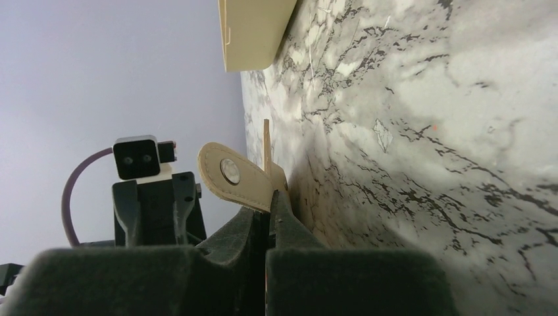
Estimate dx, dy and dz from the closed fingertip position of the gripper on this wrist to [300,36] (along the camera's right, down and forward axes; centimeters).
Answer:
(1.7, -9.5, 2.6)

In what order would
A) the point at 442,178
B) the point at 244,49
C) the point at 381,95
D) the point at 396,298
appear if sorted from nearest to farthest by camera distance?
the point at 396,298, the point at 442,178, the point at 381,95, the point at 244,49

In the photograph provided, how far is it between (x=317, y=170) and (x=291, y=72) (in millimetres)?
79

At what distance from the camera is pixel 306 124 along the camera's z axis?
0.182 meters

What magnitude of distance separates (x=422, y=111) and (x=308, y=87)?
0.101 meters

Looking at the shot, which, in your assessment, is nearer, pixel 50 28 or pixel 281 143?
pixel 281 143

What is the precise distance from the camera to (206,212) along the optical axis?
2.592ft

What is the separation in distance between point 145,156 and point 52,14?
0.553m

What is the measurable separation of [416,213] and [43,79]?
81.4 centimetres

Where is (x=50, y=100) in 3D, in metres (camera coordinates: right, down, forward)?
(-0.524, -0.136, 0.643)

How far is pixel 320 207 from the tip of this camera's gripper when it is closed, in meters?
0.039

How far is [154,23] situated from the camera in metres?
0.649

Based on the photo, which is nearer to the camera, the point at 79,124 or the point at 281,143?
the point at 281,143

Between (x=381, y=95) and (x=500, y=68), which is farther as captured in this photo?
(x=381, y=95)

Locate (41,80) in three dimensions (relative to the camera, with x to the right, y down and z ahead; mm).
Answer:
(-535, -177, 630)

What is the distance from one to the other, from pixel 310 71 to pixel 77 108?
70.1 centimetres

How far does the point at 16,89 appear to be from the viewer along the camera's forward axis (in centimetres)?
62.5

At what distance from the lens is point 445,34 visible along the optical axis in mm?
65

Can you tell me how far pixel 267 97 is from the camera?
1.038 ft

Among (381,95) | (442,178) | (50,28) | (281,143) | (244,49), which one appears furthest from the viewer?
(50,28)

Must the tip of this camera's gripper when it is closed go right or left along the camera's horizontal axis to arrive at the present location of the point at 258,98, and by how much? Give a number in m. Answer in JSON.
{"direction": "left", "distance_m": 0.025}

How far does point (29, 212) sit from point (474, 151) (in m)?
0.922

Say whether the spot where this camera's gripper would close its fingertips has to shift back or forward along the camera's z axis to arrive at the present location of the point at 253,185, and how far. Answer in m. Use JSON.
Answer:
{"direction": "back", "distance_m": 0.038}

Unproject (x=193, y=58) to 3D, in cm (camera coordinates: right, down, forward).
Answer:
(-21.1, -24.3, 68.4)

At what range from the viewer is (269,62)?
0.791 feet

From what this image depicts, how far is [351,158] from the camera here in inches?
4.81

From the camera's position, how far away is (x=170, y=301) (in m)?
0.030
